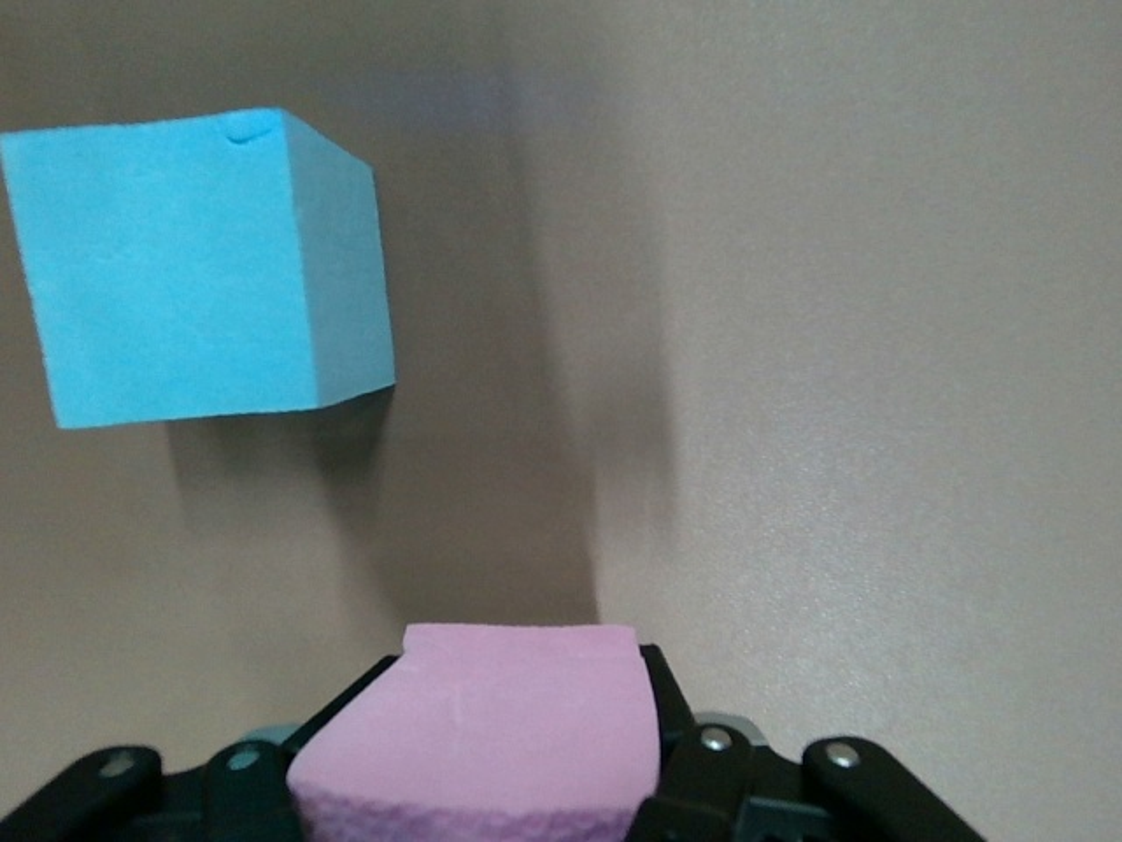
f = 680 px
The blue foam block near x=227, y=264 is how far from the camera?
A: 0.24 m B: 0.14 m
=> B
